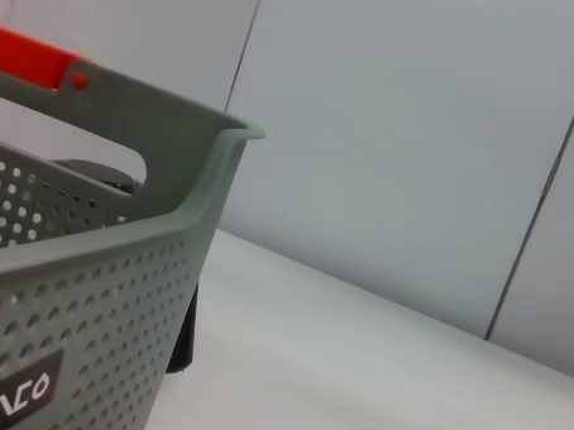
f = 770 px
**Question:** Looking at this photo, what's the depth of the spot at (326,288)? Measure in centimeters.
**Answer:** 83.9 cm

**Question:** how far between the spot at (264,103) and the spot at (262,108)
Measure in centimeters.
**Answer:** 0.7 cm

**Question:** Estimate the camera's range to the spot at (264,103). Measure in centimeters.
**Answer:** 93.3 cm

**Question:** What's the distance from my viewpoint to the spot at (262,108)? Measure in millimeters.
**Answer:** 935 mm

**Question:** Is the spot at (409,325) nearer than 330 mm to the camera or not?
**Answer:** no

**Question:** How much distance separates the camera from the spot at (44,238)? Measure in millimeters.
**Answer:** 449 mm

